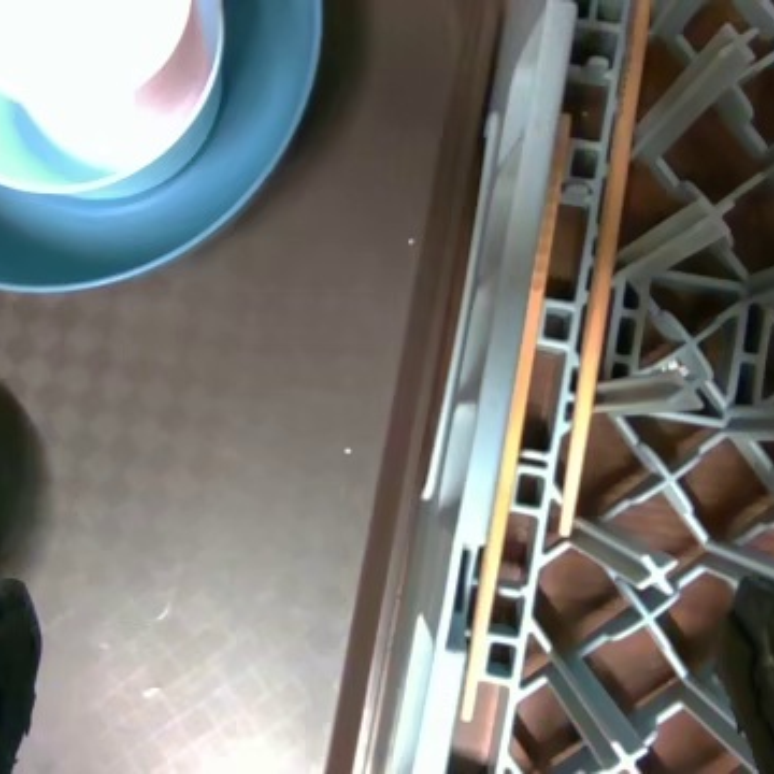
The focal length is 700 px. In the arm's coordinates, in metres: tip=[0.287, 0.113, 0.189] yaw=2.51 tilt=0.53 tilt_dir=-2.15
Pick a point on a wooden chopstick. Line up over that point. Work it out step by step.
Wooden chopstick: at (620, 153)
Going straight down, the gripper lands at: (385, 514)
Gap right in the image ≈ 0.092 m
Gap up in the image ≈ 0.144 m
Image right, in the arm's axes = (cos(yaw), sin(yaw)) = (cos(2.51), sin(2.51)) = (-0.807, 0.590)
Image up, in the arm's axes = (-sin(yaw), cos(yaw)) = (-0.590, -0.807)
Move = gap right · image right + gap up · image up = 0.092 · (-0.807, 0.590) + 0.144 · (-0.590, -0.807) = (-0.159, -0.062) m
New position = tip + move = (0.287, 0.113) + (-0.159, -0.062) = (0.128, 0.051) m
Distance to move = √((-0.159)² + (-0.062)²) = 0.171 m
Lined up already (within 0.02 m)? 0.171 ≥ 0.02, so no
